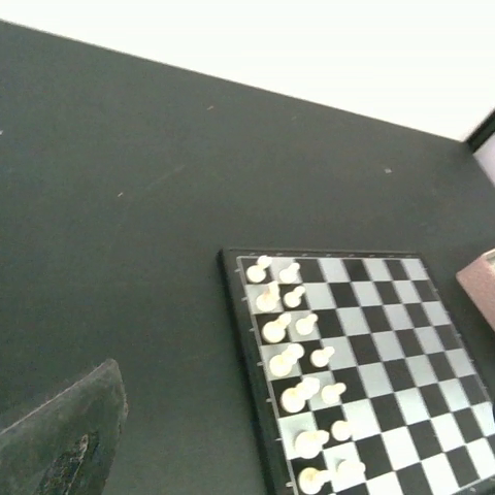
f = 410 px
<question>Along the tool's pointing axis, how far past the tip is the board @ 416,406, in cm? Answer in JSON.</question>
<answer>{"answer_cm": 21.9}</answer>
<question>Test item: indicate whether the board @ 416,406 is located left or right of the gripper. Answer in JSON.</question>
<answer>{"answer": "right"}</answer>
